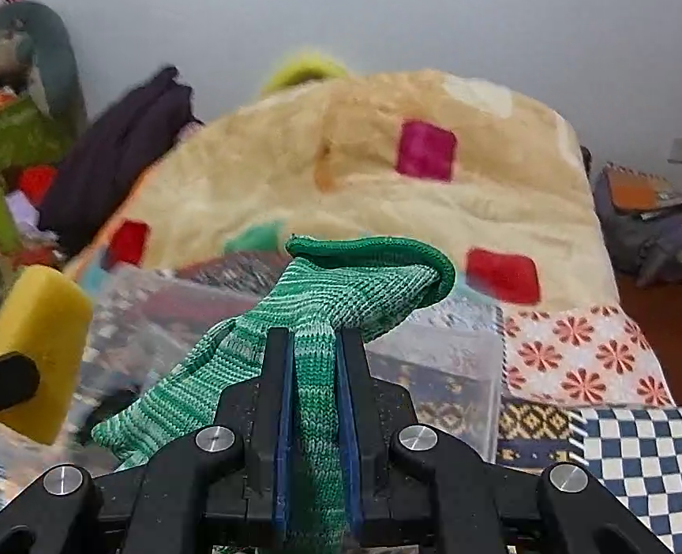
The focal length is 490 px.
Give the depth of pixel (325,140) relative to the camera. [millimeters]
Roughly 704mm.
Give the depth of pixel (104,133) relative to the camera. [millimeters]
Roughly 846mm.
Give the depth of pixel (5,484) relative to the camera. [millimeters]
Roughly 250mm.
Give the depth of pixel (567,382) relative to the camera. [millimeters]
Roughly 388mm.
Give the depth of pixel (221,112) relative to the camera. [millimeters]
Roughly 1603mm.
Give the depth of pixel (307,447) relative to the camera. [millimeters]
Roughly 107mm.
